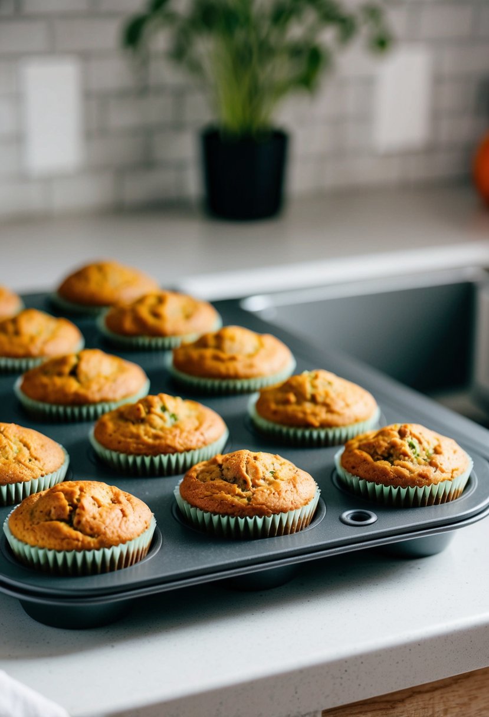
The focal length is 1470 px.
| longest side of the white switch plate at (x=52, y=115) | 10.9 centimetres |
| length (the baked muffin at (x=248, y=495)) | 7.9 centimetres |
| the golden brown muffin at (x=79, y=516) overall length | 7.6 centimetres |
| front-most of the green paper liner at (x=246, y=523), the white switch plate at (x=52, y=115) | the green paper liner |
